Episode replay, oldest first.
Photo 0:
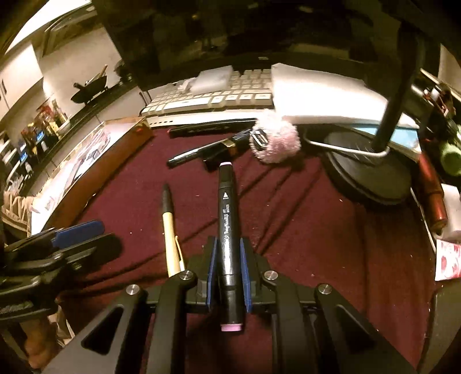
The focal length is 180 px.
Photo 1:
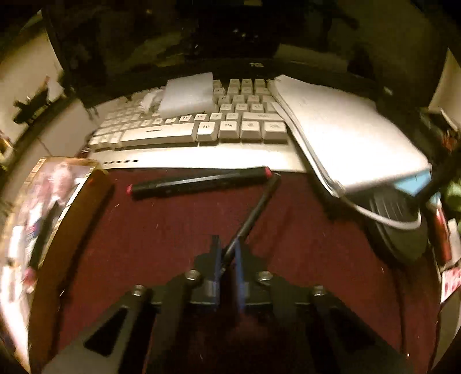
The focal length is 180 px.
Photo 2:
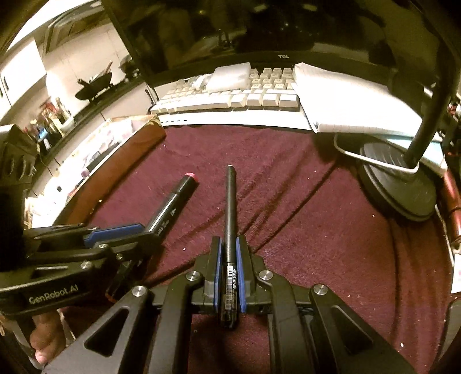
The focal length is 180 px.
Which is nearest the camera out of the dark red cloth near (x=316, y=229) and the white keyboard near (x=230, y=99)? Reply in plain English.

Depth-wise, of the dark red cloth near (x=316, y=229) and the white keyboard near (x=230, y=99), the nearer is the dark red cloth.

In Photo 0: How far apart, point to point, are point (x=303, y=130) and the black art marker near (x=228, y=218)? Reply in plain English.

Measured point to point, point (x=303, y=130) and the black art marker near (x=228, y=218) are 4.9 in apart.

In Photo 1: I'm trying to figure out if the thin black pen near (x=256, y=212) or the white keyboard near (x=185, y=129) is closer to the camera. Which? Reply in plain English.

Of the thin black pen near (x=256, y=212) and the white keyboard near (x=185, y=129), nearest the camera position is the thin black pen.

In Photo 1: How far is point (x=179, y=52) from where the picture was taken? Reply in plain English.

Point (x=179, y=52) appears at a camera distance of 7.2 in.

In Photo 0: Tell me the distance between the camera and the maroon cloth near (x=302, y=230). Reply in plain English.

The maroon cloth near (x=302, y=230) sits 4.9 in from the camera.

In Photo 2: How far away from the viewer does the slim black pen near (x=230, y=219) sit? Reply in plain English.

The distance from the camera to the slim black pen near (x=230, y=219) is 5.3 in.

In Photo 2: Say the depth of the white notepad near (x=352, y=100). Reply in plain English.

The camera is separated from the white notepad near (x=352, y=100) by 5.7 in.

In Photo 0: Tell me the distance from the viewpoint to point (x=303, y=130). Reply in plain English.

Seen from the camera, point (x=303, y=130) lies at a depth of 6.6 in.

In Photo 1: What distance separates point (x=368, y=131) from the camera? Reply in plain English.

From where the picture was taken, point (x=368, y=131) is about 5.4 in away.

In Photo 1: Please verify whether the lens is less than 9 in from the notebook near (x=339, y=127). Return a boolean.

true

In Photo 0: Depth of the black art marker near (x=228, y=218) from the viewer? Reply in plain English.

The black art marker near (x=228, y=218) appears at a camera distance of 5.0 in.

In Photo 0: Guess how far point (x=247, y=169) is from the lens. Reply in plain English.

From the lens, point (x=247, y=169) is about 7.0 in away.

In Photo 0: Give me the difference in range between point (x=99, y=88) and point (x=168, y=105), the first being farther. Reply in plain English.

The front-to-back separation from point (x=168, y=105) back to point (x=99, y=88) is 21.7 in.

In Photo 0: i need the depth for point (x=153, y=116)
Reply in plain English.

The z-distance from the camera to point (x=153, y=116) is 12.7 in.

